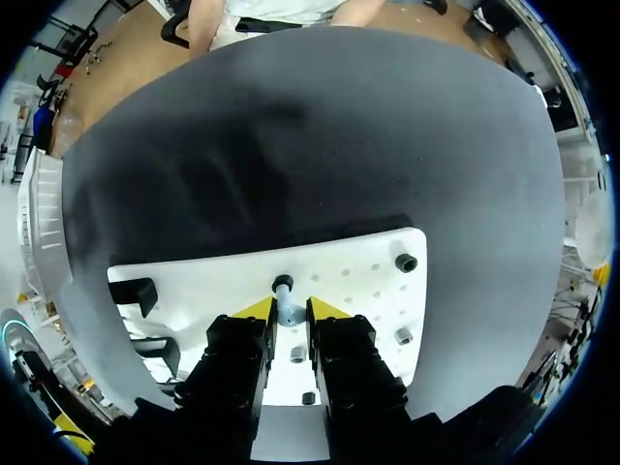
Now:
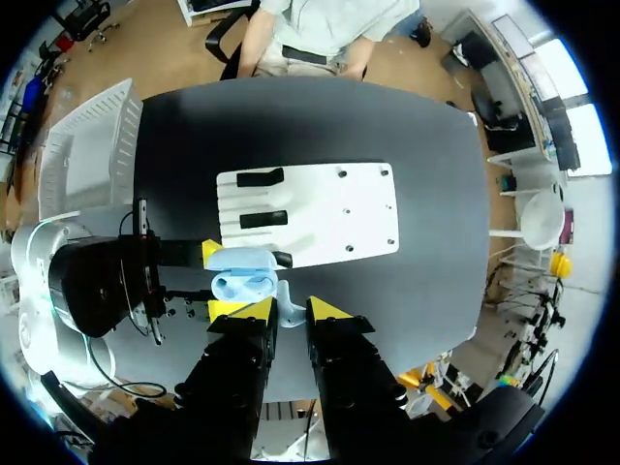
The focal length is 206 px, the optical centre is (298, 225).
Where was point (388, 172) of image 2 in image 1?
[416, 252]
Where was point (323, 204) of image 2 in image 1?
hidden
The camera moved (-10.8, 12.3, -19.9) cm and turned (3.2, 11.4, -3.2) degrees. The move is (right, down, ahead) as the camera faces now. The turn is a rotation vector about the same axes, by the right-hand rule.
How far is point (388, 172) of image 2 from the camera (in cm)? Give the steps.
In image 1: (416, 252)
Lens distortion: too large to triangulate
Estimated depth ~ 33.3 cm
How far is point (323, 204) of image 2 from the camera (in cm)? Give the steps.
In image 1: hidden, so can't triangulate
Estimated depth ~ 31.9 cm
